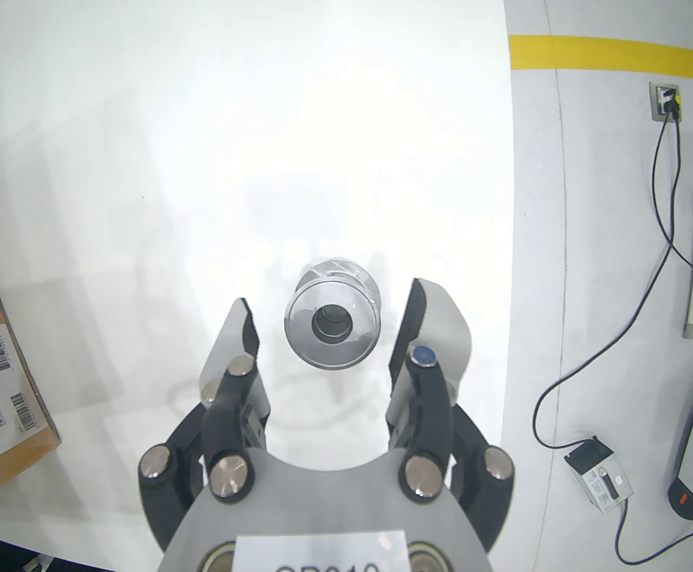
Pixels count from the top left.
How far is the surface at (321, 433) beyond the metal spool located at (331, 325) as seen from the camera (mm)?
=> The surface at (321, 433) is farther by 69mm.
How far is the surface at (74, 313) beyond the surface at (385, 61) as seen from the camera (mm)?
=> The surface at (74, 313) is farther by 45mm.
Taking depth into account, what's the distance between the metal spool located at (331, 325) and the surface at (321, 433) (mm)?
=> roughly 116mm
Guess how far the surface at (459, 274) is from the lens. Report lengths in mm.
=> The camera is 176mm from the surface at (459, 274).
